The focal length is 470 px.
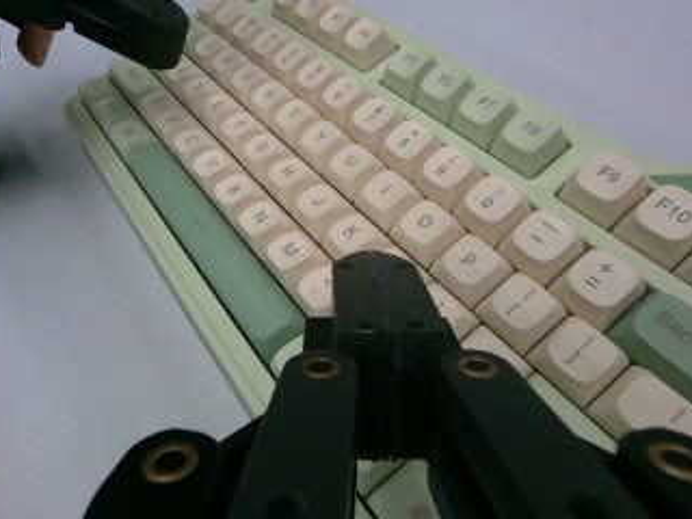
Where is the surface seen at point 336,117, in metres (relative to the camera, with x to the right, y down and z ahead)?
(-0.004, -0.055, 0.184)

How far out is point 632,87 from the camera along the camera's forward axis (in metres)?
0.206

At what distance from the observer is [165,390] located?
16.7cm

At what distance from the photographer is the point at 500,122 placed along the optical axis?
15.9cm

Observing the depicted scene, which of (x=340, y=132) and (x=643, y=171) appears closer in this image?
(x=643, y=171)

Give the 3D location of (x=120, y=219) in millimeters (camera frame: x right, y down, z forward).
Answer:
(-107, -19, 217)

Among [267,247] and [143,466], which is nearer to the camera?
[143,466]

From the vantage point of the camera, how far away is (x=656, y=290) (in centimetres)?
12.5

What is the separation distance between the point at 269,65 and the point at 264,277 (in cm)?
10.8

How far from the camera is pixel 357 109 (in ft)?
0.594

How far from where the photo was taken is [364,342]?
0.069 meters

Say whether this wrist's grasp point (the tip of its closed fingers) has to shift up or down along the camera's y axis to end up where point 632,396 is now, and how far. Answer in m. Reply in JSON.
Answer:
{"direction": "down", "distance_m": 0.026}

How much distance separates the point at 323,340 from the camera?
0.273ft

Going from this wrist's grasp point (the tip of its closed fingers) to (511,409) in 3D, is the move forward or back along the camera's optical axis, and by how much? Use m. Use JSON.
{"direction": "back", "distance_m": 0.056}

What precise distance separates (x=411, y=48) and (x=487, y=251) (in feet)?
0.304

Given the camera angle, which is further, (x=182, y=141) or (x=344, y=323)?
(x=182, y=141)

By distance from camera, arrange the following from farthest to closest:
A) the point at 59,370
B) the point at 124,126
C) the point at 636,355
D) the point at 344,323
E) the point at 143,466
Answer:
the point at 124,126 > the point at 59,370 > the point at 636,355 > the point at 344,323 > the point at 143,466

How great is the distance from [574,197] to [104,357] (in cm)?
17.5

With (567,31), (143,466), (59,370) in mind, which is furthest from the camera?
(567,31)

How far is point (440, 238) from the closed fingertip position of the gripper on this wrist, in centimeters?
4.2

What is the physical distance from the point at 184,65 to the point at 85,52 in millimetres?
139

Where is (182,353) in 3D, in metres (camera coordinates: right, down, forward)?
(-0.061, 0.035, 0.174)

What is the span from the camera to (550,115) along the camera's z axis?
15.9 centimetres

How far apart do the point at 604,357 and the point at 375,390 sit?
2.92 inches

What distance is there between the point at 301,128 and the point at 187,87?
0.224 ft

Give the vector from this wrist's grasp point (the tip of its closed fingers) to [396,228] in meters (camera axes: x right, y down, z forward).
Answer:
(0.012, -0.017, 0.040)

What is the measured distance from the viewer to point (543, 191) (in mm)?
150
